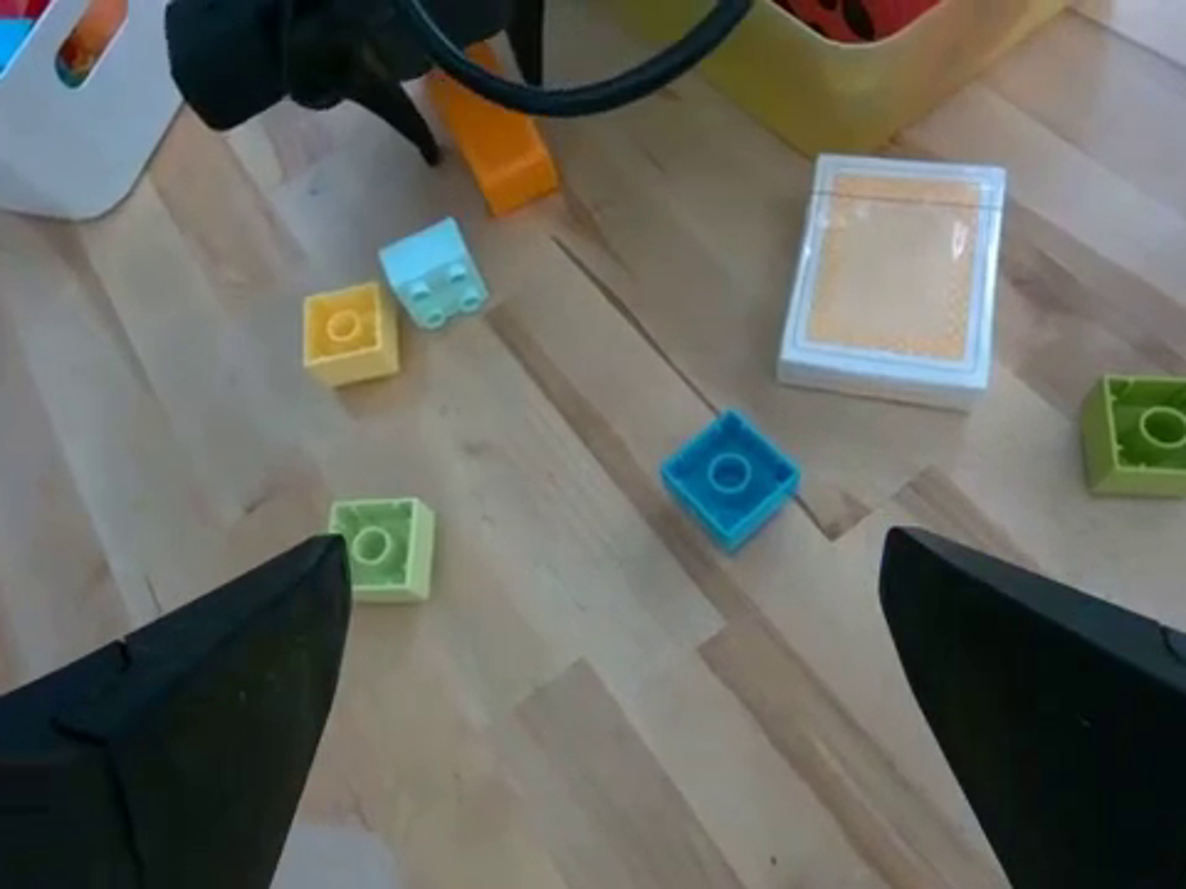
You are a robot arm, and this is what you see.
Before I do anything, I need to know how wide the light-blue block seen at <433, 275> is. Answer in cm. 3.2 cm
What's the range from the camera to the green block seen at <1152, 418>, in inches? 9.5 in
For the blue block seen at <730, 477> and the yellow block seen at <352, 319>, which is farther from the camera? the yellow block
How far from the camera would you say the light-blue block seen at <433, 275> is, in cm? 30.5 cm
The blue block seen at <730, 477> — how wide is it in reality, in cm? 3.5 cm
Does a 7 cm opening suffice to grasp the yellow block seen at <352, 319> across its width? yep
